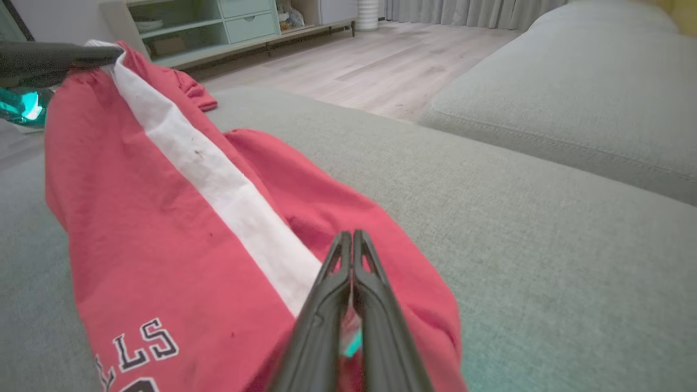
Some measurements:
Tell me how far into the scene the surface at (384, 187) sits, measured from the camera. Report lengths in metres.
0.215 m
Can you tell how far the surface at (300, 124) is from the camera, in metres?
0.324 m
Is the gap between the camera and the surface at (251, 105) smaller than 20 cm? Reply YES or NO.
NO
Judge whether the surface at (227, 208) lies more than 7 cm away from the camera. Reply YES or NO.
YES
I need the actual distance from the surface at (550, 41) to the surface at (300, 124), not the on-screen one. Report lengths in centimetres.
73.4 cm
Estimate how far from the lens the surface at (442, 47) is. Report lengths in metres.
2.207 m
